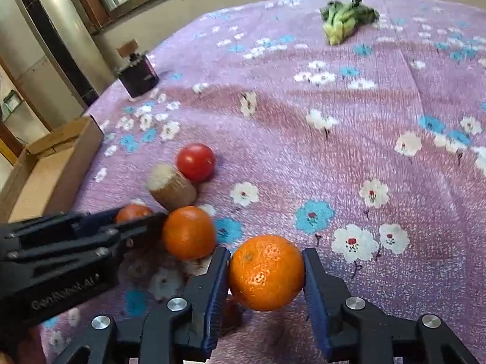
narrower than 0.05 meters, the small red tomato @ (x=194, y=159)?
yes
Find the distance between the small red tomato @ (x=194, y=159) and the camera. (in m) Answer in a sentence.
Judging by eye, the small red tomato @ (x=194, y=159) is 0.190 meters from the camera.
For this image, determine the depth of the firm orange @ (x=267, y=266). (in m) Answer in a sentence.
From where the picture was taken, the firm orange @ (x=267, y=266) is about 0.102 meters away.
